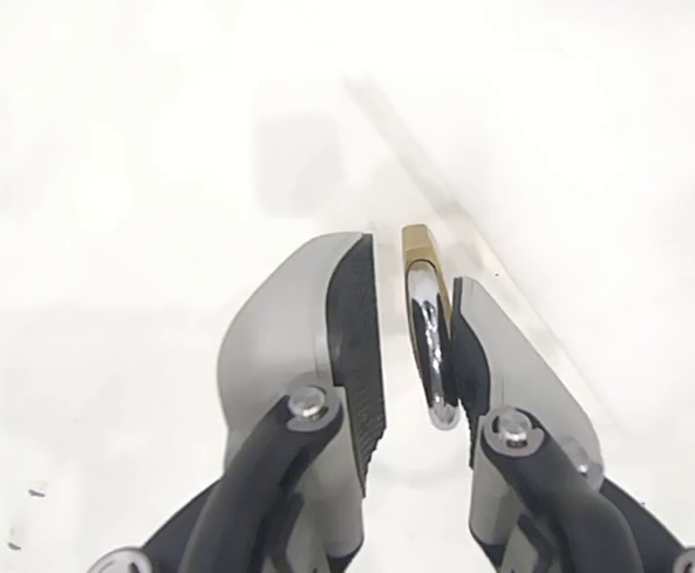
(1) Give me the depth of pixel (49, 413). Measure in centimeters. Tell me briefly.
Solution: Maybe 18.8 cm.
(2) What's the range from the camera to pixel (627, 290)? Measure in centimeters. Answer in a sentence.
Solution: Pixel (627, 290) sits about 17.2 cm away.
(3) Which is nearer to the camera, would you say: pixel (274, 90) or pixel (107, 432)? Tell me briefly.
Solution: Pixel (274, 90), by the look of it.
